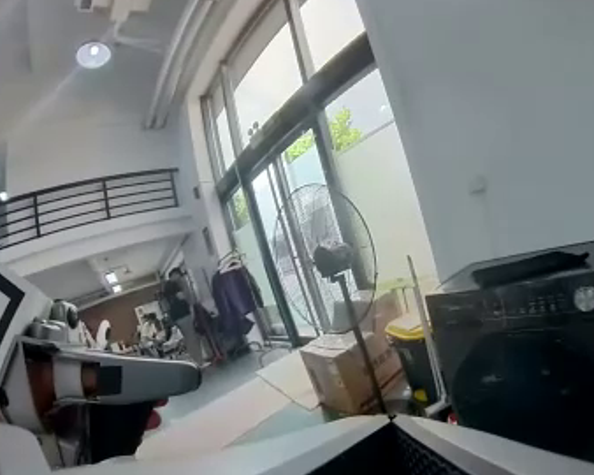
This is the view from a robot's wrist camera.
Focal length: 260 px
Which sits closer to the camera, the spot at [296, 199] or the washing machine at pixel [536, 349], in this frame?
The washing machine at pixel [536, 349]
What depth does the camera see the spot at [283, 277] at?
Approx. 3.43 meters
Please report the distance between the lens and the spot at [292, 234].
Approx. 3.13 meters
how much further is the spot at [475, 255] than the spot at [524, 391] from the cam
Approx. 0.74 meters
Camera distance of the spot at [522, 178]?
Approx. 0.99 meters
